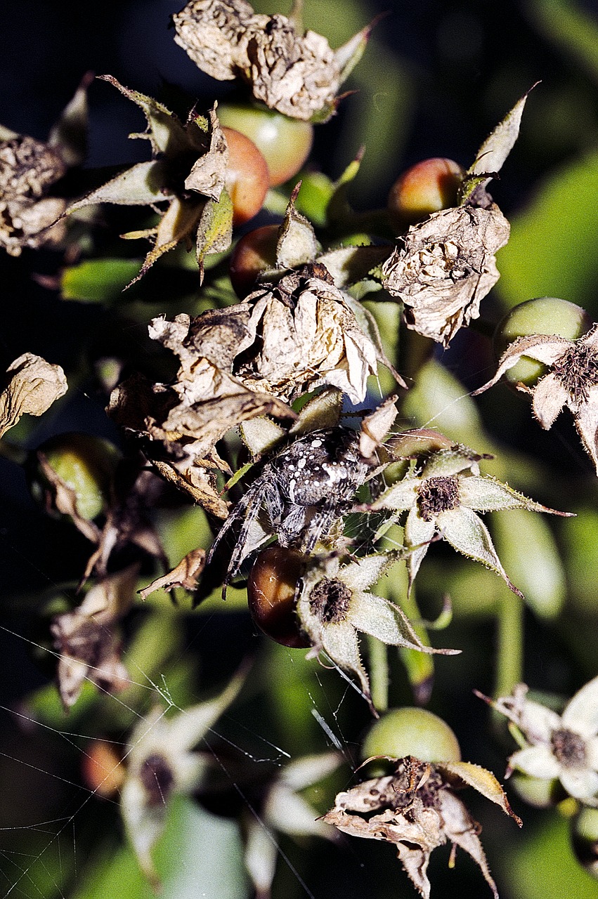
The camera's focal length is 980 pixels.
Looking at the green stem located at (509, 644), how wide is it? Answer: 0.3cm
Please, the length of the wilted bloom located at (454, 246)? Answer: 2.7cm
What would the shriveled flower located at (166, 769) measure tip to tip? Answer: 2.7cm
